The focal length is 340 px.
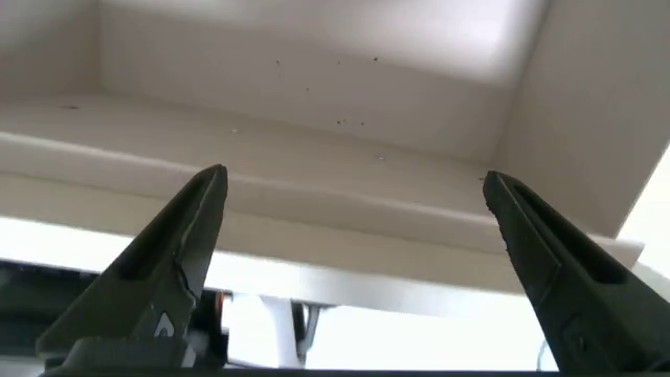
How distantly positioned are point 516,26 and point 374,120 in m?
0.112

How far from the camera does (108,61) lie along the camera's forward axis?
0.795 feet

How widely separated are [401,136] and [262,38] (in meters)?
0.121

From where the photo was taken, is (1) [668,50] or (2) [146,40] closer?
(1) [668,50]

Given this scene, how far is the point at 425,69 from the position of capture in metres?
0.239

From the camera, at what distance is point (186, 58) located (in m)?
0.239

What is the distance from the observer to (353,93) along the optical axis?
0.247 metres

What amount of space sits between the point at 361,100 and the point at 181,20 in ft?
0.438

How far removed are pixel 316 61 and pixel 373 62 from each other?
0.129 ft

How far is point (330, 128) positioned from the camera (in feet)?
0.843

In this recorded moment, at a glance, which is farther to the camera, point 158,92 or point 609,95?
point 158,92

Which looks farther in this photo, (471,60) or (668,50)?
(471,60)

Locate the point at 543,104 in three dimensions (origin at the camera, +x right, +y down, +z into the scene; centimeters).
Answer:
(13.4, -5.3, 21.5)

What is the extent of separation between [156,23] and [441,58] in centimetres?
19.6

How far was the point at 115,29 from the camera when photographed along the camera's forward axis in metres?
0.234

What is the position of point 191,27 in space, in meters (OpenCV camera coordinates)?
(-0.096, -0.108, 0.232)

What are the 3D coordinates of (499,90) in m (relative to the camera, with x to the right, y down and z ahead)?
(0.119, -0.069, 0.244)

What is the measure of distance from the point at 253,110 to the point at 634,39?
221mm

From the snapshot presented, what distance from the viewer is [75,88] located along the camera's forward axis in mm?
227

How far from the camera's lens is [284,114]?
25.3cm

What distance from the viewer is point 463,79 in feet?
0.792
